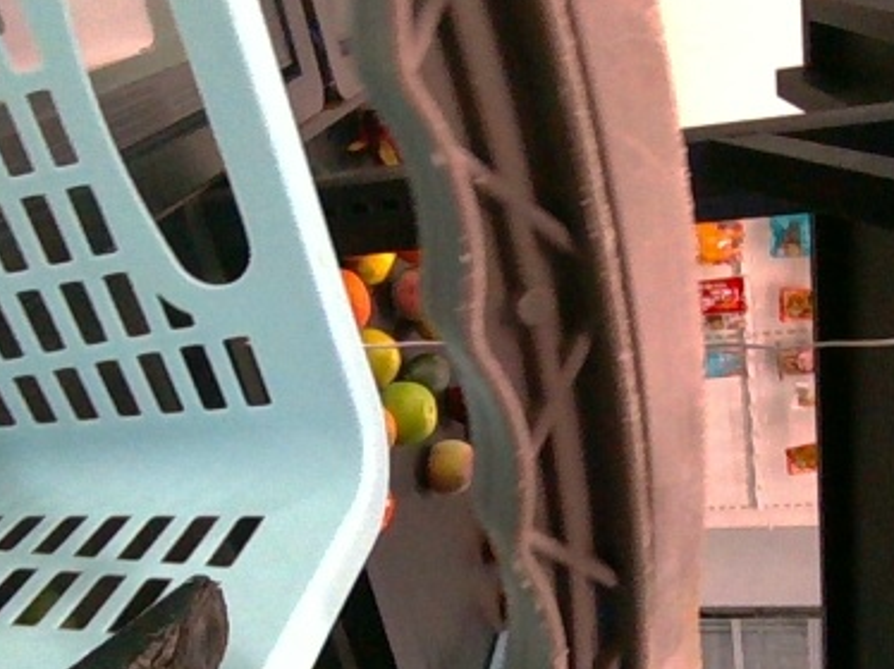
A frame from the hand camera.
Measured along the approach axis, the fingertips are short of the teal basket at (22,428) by 19.6 cm.
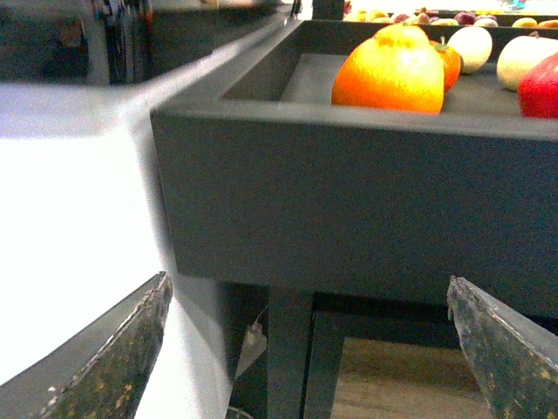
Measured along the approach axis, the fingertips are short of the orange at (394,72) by 18.7 cm.
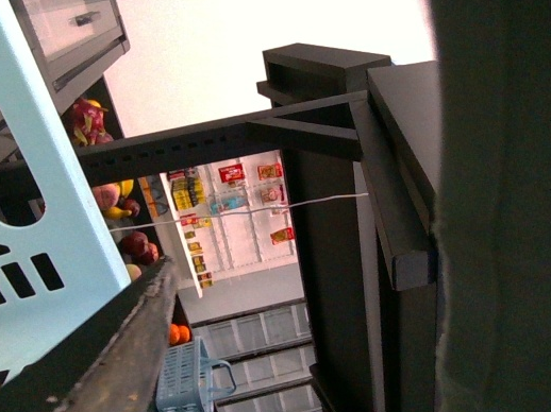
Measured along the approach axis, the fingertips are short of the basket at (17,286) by 9.3 cm.
